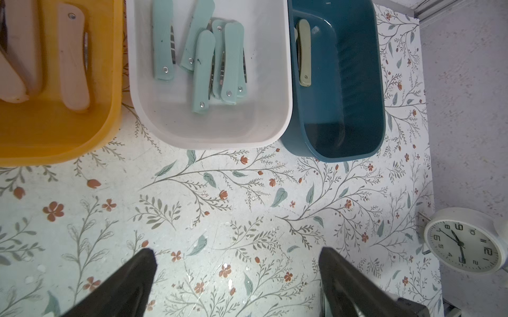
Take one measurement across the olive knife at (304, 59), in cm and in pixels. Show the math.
Real size ≈ 10.1 cm
Edges: (302, 19), (306, 86)
Apparent size = √((306 - 302)² + (86 - 19)²) = 67 px
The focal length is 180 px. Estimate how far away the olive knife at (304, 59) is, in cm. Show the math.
Depth = focal length · real size / apparent size = 180 · 10.1 / 67 = 27.1 cm
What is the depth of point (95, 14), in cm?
19.1
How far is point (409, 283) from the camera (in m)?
0.38
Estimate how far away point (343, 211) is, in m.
0.31
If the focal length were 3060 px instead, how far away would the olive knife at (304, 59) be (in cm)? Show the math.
Depth = focal length · real size / apparent size = 3060 · 10.1 / 67 = 461.3 cm
